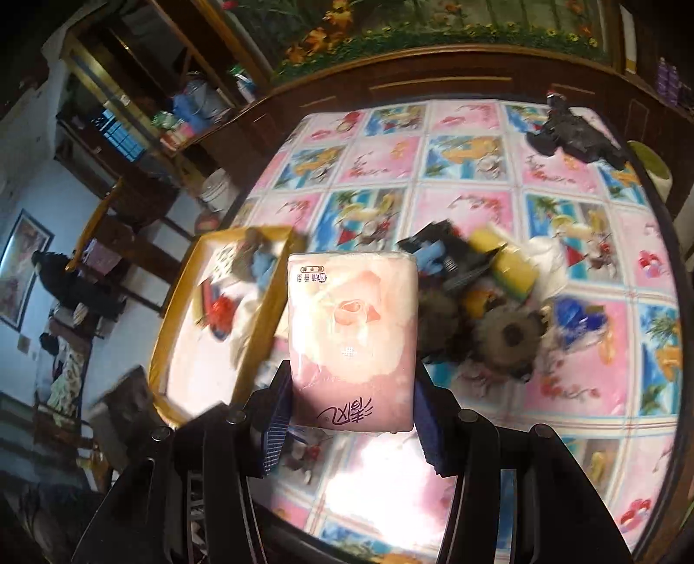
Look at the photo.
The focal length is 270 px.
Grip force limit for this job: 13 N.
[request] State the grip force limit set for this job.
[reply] The grip force limit is 13 N.
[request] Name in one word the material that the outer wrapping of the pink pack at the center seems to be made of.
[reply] Plastic
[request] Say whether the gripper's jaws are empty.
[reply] No, they aren't empty.
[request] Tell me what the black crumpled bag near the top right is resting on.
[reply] The table with the patterned cover
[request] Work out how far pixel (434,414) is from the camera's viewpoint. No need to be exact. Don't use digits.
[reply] eighty-three millimetres
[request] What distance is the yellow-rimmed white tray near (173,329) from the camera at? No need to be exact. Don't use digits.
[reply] four hundred thirty-seven millimetres
